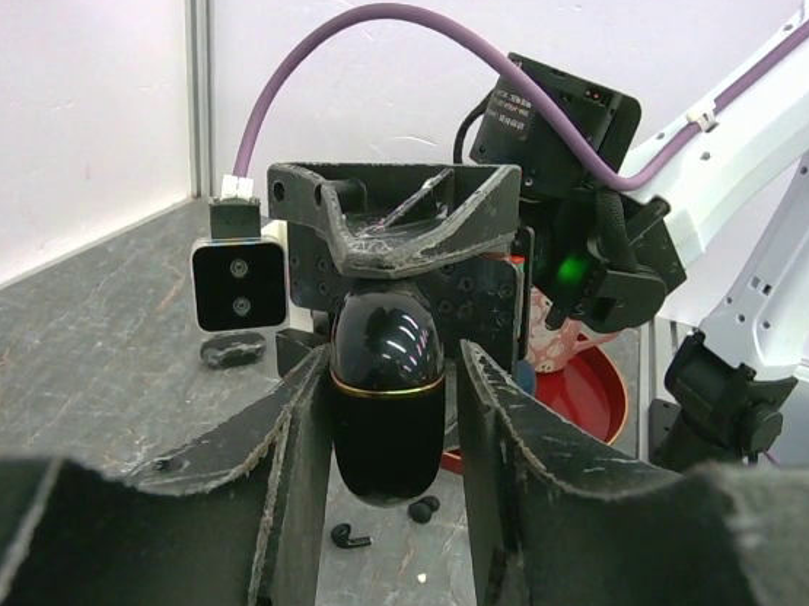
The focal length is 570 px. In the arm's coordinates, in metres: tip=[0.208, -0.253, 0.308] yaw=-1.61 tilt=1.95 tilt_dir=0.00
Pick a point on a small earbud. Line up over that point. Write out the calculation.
Small earbud: pixel (341, 532)
Where the gripper would land: (397, 357)
Offset right in the image ≈ -0.015 m
Offset up in the image ≈ 0.168 m, after correcting for the viewing angle (in raw pixels, the point is below the landing spot)
Image right, in the arm's axes = (cos(yaw), sin(yaw)) = (cos(-1.61), sin(-1.61)) = (-0.039, -0.999)
Image up, in the arm's axes = (-sin(yaw), cos(yaw)) = (0.999, -0.039)
Move = offset right × image right + offset up × image up = -0.015 × (-0.039, -0.999) + 0.168 × (0.999, -0.039) = (0.168, 0.008) m
Target = tip + move = (0.208, -0.253) + (0.168, 0.008) = (0.376, -0.245) m
Distance to move = √(0.168² + 0.008²) = 0.168 m
Lined up already (within 0.02 m)? 0.168 ≥ 0.02, so no
